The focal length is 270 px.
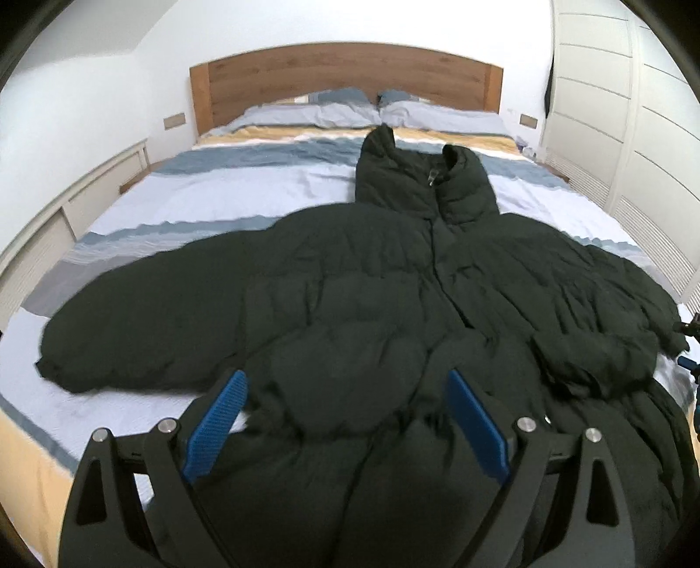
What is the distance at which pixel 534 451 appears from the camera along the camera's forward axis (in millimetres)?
52

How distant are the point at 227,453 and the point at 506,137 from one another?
61.03 inches

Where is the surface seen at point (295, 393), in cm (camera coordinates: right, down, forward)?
(-3.4, 6.3, 16.1)

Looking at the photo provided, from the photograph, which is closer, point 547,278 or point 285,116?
point 547,278

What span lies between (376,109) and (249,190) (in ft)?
3.127

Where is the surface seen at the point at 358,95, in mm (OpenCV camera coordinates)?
(52, -1057, 1133)

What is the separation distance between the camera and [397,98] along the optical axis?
110.5cm

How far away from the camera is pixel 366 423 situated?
0.153 metres

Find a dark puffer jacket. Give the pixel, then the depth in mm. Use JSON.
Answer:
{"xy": [385, 280], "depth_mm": 277}

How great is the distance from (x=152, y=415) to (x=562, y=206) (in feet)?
3.064

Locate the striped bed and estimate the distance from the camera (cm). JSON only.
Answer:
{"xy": [184, 192], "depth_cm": 53.7}

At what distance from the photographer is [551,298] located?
26.3cm

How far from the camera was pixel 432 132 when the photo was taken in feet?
3.285

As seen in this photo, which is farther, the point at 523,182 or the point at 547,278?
the point at 523,182

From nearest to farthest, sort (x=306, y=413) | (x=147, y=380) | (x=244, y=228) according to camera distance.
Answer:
(x=306, y=413)
(x=147, y=380)
(x=244, y=228)

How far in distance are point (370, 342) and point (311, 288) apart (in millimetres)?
92

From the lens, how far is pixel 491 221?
368 mm

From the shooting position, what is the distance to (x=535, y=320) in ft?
0.764

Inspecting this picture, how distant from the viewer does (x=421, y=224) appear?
0.350 metres
